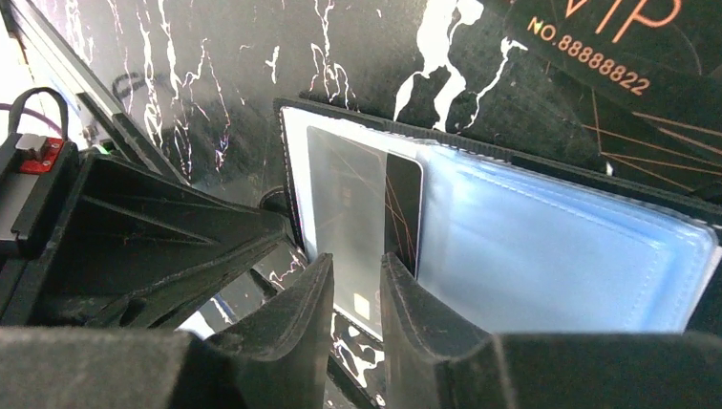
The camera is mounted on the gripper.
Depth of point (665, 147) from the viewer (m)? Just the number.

0.09

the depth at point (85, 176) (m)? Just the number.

0.14

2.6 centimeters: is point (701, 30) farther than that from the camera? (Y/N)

Y

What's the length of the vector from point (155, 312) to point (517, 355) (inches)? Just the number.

5

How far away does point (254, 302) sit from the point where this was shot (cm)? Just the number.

30

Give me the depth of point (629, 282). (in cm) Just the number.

9

